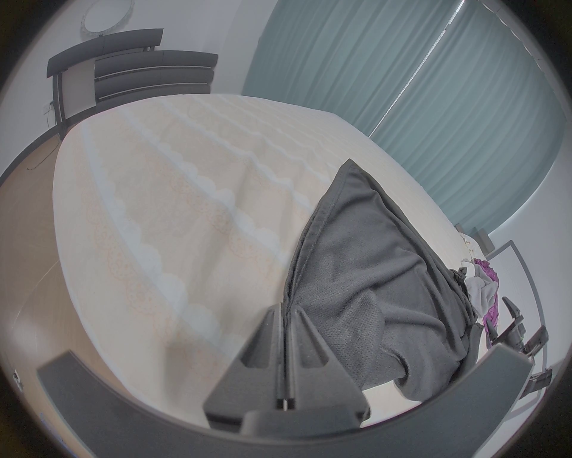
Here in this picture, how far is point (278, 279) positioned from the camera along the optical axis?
115 millimetres

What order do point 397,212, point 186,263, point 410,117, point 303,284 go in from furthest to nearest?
point 410,117, point 397,212, point 303,284, point 186,263

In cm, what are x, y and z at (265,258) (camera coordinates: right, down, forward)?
(-1.6, 2.3, 12.1)

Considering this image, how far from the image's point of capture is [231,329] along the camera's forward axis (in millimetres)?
84

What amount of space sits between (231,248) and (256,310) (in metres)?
0.05

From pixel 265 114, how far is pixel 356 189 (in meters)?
0.30

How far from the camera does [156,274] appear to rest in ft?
0.27

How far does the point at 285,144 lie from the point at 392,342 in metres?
0.32

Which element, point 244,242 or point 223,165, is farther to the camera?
point 223,165

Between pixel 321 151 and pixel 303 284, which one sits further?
pixel 321 151

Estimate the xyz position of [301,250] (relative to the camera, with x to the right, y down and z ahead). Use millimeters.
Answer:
(14, 18, 131)

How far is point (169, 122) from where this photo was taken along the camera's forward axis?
0.17 meters

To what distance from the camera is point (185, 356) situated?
0.208ft

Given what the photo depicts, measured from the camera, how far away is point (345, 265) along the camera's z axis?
141 millimetres

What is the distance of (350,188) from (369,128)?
144.6 cm

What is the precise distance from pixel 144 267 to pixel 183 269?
2.8 cm

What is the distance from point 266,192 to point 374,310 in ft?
0.51

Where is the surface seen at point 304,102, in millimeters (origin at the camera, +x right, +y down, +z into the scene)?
(203, -1323, 1331)

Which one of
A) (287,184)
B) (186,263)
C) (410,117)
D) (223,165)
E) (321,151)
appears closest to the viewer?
(186,263)

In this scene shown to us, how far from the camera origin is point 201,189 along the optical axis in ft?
0.43

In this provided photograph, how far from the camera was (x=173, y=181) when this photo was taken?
12.3cm

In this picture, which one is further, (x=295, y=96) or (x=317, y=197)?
(x=295, y=96)

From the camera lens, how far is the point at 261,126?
0.27 metres
